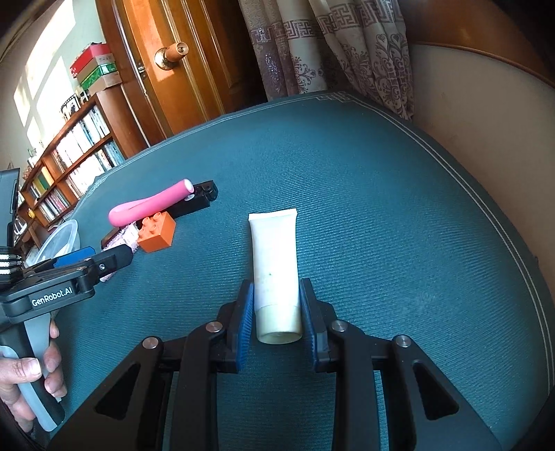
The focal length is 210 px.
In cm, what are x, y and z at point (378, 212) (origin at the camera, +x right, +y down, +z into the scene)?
(8.0, -1.4, 14.8)

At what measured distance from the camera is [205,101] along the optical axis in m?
0.533

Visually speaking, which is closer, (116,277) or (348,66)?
(116,277)

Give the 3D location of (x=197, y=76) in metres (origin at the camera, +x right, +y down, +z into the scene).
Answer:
(-0.225, -0.456, 0.475)

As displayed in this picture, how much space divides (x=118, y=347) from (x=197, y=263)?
10.6cm

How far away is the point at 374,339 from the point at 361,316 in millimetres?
34

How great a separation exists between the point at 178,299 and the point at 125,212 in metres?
0.118

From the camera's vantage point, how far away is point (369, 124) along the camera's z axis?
9.90 inches

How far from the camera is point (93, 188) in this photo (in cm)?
44.0

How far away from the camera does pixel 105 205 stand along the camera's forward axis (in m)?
0.317

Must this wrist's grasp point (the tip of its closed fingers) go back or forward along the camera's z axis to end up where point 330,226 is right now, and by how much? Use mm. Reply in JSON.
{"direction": "forward", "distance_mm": 22}

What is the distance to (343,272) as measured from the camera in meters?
0.126

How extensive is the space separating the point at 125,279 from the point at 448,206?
30.5 centimetres

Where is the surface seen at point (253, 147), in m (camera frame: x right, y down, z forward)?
(-0.028, -0.114, 0.273)

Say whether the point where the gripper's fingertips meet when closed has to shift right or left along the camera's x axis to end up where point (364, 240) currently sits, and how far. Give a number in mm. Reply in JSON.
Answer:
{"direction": "right", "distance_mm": 61}

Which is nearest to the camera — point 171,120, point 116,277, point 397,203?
point 397,203

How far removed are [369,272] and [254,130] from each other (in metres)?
0.290

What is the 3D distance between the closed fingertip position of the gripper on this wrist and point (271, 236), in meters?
0.035

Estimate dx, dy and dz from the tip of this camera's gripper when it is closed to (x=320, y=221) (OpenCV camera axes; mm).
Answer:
(34, -44, 28)

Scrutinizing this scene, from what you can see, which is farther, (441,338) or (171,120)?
(171,120)

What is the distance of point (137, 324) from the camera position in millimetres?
134

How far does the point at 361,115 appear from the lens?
27.7 cm

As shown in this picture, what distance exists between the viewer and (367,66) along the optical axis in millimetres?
250

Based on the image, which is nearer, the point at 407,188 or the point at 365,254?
the point at 365,254

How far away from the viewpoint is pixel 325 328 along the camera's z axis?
75 mm

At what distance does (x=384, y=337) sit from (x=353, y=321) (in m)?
0.020

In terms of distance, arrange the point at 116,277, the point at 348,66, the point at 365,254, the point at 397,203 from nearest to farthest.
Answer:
the point at 365,254
the point at 397,203
the point at 116,277
the point at 348,66
